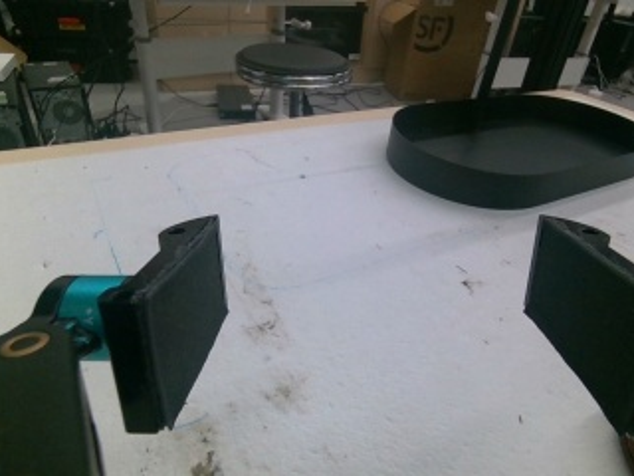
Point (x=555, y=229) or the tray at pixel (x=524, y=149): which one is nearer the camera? point (x=555, y=229)
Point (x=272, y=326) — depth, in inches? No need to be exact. 8
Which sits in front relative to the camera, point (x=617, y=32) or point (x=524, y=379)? point (x=524, y=379)
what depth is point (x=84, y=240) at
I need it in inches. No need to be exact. 10
